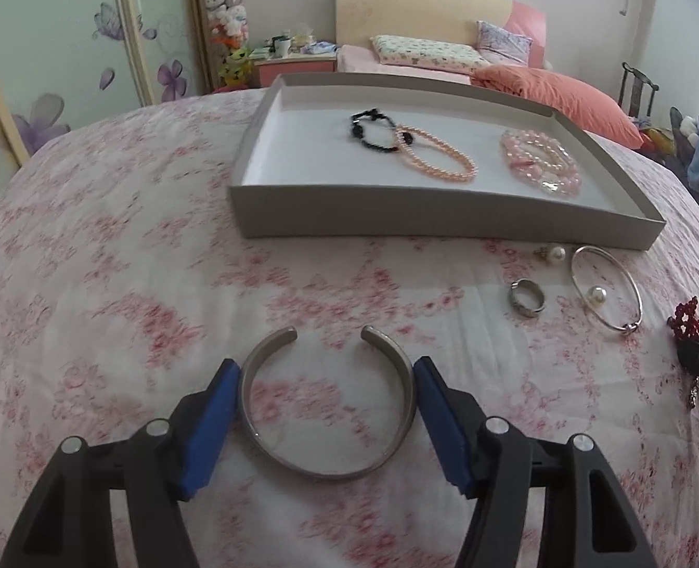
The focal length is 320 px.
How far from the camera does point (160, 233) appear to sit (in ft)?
0.551

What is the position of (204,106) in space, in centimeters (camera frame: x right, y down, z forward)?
(-16.3, -20.5, 29.9)

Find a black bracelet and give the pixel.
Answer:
[371, 128]

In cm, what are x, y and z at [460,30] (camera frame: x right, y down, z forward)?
(75.2, -162.9, 148.8)

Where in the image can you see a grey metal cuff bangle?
[329, 469]

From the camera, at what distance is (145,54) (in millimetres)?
946

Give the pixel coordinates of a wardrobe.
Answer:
[43,76]

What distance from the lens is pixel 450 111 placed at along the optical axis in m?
0.289

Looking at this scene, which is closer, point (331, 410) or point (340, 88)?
point (331, 410)

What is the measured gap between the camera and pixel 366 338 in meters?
0.131

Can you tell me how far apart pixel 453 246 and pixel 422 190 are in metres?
0.042

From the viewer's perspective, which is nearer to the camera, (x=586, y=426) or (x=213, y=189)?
(x=586, y=426)

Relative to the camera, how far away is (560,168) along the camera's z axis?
0.225 m

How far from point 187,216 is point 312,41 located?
1.980 meters

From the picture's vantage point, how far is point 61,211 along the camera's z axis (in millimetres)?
185

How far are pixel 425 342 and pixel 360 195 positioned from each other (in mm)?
73

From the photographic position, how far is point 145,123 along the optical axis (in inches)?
11.13

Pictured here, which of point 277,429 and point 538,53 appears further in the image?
point 538,53

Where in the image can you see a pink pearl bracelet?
(439, 154)

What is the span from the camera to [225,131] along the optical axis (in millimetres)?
251

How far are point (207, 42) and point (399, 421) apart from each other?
7.426 feet

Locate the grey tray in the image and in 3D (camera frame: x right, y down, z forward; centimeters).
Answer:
(434,211), at (4.3, -3.6, 15.5)
